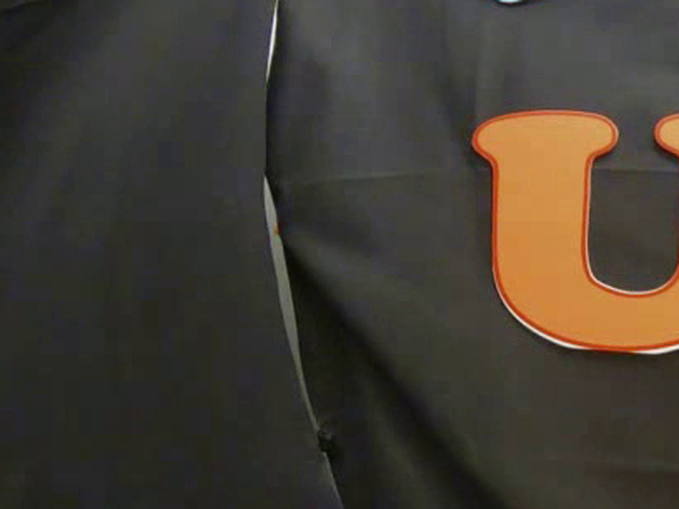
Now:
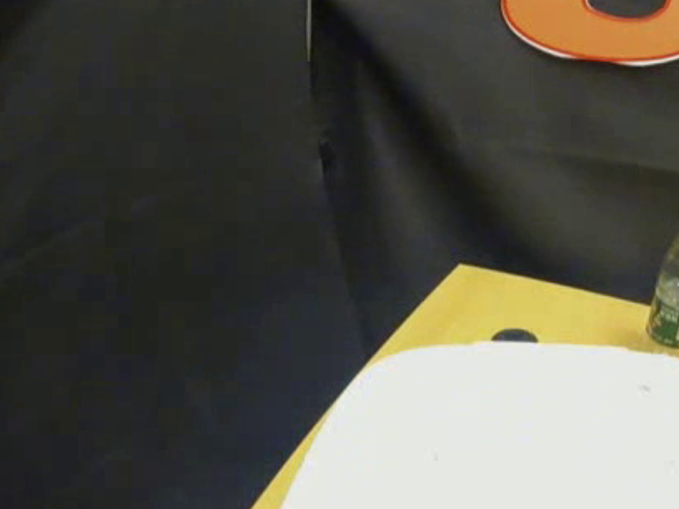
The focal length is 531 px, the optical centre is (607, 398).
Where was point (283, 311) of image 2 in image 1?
out of view
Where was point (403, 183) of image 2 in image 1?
[419, 482]
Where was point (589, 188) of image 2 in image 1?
[618, 494]
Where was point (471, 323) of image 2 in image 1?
out of view
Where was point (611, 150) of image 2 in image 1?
[636, 453]
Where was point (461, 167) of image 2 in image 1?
[478, 471]
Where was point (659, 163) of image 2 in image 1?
out of view
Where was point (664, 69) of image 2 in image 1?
out of view
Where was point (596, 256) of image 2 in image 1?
out of view
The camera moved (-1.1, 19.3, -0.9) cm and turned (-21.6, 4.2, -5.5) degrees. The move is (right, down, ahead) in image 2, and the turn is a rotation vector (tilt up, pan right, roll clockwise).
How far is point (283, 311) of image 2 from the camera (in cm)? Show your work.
In image 1: out of view, so can't triangulate
Depth by eye ~ 65.8 cm
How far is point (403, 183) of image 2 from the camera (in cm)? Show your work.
In image 1: (419, 482)
Lens distortion: too large to triangulate
Depth by eye ~ 65.8 cm
